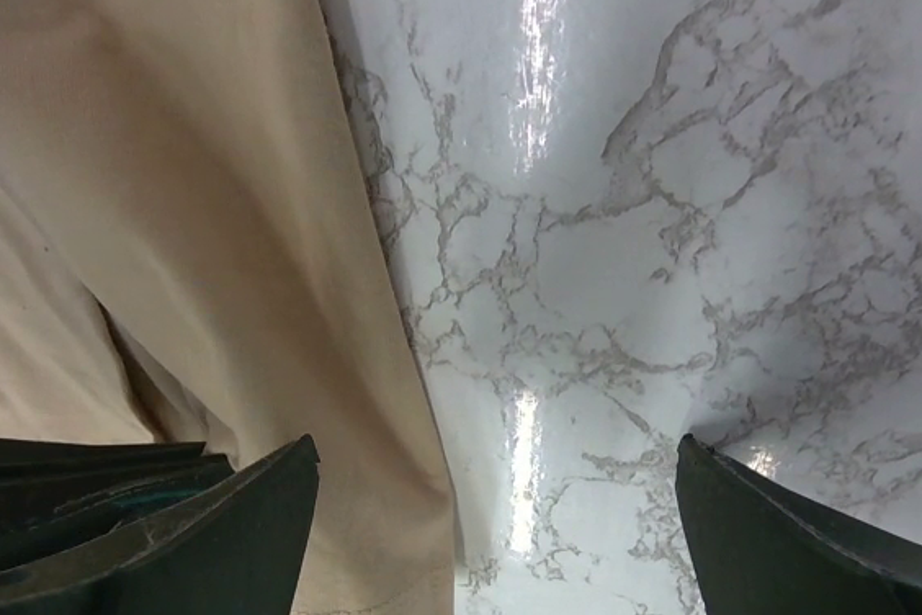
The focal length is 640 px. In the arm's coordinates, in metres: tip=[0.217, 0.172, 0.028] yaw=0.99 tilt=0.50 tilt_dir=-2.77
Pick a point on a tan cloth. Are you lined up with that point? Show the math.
Tan cloth: pixel (170, 149)
Going straight down, the gripper lands at: (527, 410)
Error right in the image ≈ -0.089 m
Error up in the image ≈ 0.059 m
Image right, in the arm's axes = (cos(yaw), sin(yaw)) = (cos(0.99), sin(0.99)) = (0.549, 0.836)
Image up, in the arm's axes = (-sin(yaw), cos(yaw)) = (-0.836, 0.549)
Move = error right × image right + error up × image up = -0.089 × (0.549, 0.836) + 0.059 × (-0.836, 0.549) = (-0.098, -0.042) m
New position = tip + move = (0.217, 0.172) + (-0.098, -0.042) = (0.119, 0.130) m
Distance to move = √((-0.098)² + (-0.042)²) = 0.107 m
Lined up (within 0.02 m)? 0.107 ≥ 0.02, so no
